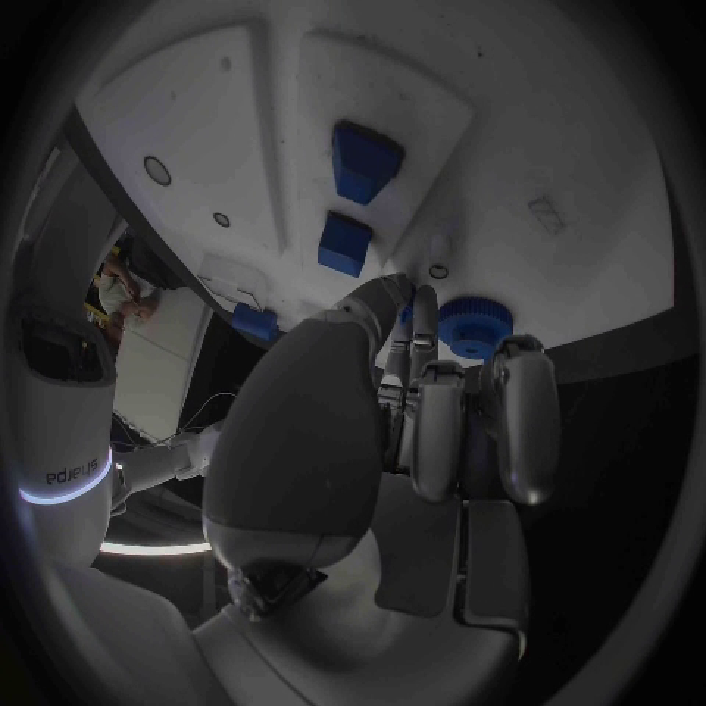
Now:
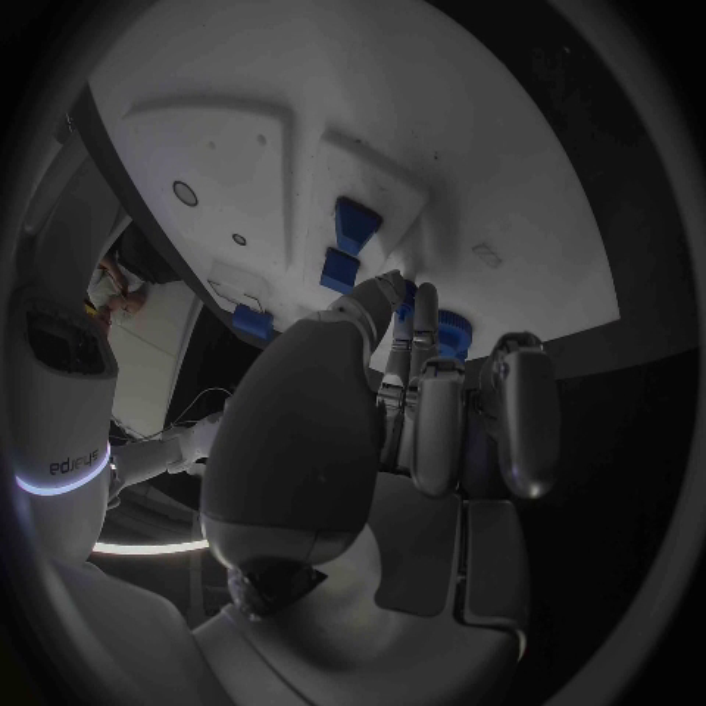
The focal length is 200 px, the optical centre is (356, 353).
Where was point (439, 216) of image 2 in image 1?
[485, 153]
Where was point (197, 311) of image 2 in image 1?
[209, 314]
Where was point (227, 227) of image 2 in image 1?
[206, 205]
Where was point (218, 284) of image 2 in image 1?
[209, 280]
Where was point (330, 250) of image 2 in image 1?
[330, 215]
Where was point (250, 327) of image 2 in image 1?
[249, 327]
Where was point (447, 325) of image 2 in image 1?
[482, 316]
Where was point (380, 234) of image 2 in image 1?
[401, 179]
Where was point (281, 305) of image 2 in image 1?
[283, 301]
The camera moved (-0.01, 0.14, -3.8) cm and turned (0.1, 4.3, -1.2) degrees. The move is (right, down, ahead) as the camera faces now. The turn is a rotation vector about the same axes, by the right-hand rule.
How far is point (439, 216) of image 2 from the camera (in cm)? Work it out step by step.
In image 1: (485, 153)
Lens distortion: too large to triangulate
Estimated depth ≈ 8.8 cm
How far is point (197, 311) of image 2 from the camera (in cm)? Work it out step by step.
In image 1: (209, 314)
Lens distortion: too large to triangulate
Estimated depth ≈ 125.9 cm
